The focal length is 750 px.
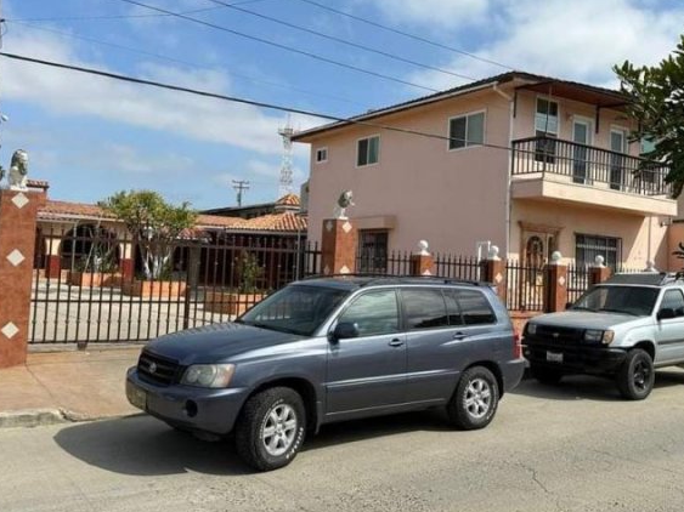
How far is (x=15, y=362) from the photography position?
10919mm

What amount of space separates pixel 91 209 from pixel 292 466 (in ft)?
124

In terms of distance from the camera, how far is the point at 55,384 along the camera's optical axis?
1000 centimetres

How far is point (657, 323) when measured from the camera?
11.7 m

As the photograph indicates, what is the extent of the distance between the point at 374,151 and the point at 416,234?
157 inches

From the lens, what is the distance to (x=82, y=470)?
6.57 m

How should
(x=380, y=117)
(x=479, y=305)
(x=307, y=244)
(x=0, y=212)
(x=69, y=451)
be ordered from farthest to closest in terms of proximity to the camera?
(x=380, y=117) → (x=307, y=244) → (x=0, y=212) → (x=479, y=305) → (x=69, y=451)

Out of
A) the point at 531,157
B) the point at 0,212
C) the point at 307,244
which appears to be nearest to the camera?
the point at 0,212

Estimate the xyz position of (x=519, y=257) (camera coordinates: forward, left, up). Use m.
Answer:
(21.36, -5.10, -0.05)

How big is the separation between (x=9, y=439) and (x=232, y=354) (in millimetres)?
2714

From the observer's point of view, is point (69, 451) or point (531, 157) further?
point (531, 157)

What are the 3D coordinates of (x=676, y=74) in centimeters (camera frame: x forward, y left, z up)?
(368, -168, 91)

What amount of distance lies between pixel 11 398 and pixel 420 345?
4923 mm

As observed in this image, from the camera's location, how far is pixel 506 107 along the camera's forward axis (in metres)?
21.3

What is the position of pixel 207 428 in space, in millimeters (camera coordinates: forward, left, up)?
(6503, 1158, -1486)

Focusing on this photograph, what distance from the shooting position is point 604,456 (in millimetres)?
7608

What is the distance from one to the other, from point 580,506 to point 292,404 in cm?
260

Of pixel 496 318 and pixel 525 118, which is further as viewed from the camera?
pixel 525 118

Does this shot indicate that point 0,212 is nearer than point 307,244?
Yes

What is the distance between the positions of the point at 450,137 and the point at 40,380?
1583 cm

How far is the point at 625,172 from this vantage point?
23392 millimetres

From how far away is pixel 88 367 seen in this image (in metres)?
11.3

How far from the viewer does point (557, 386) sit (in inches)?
484
